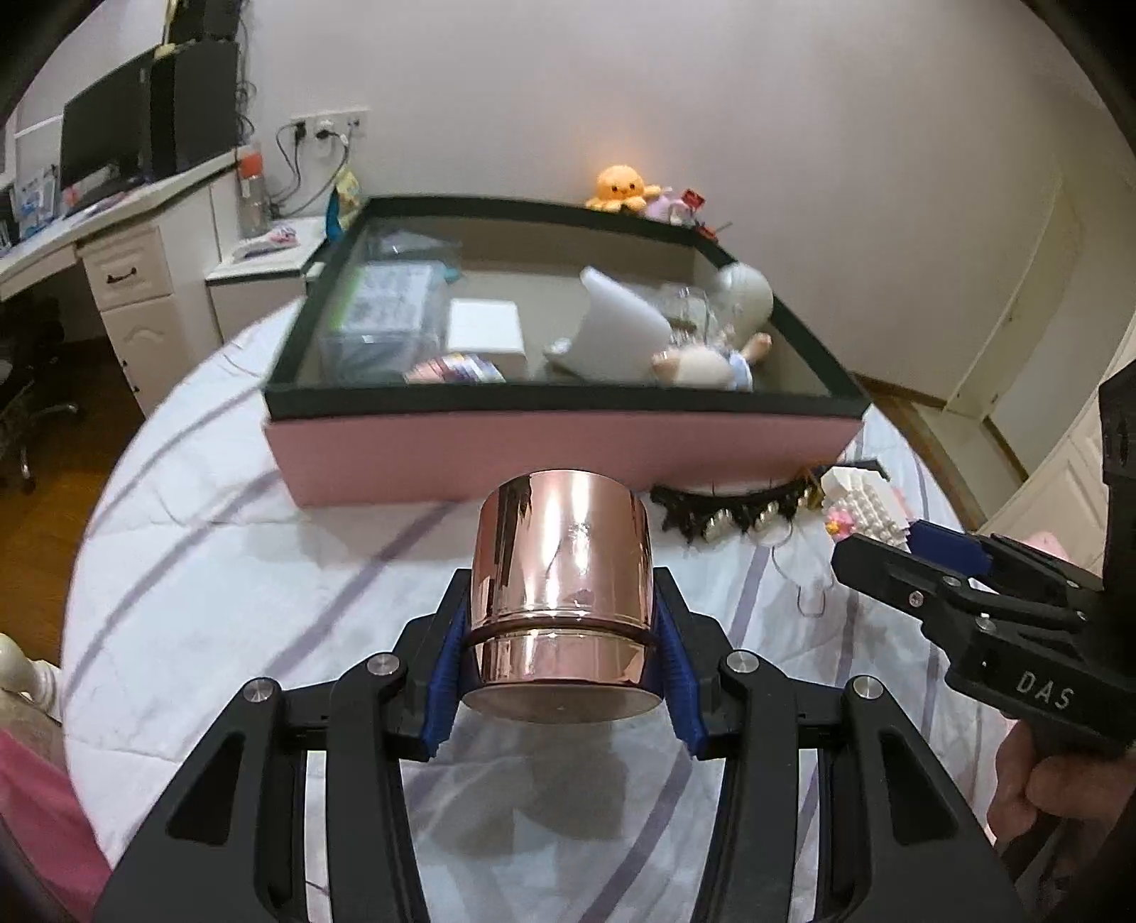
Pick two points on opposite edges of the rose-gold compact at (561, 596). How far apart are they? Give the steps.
True size ~ 4.0 cm
Edges: (471, 596), (652, 596)
Apparent size = 652 - 471 = 181 px
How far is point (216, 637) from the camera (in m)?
0.11
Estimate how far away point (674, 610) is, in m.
0.09
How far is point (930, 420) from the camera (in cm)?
200.0
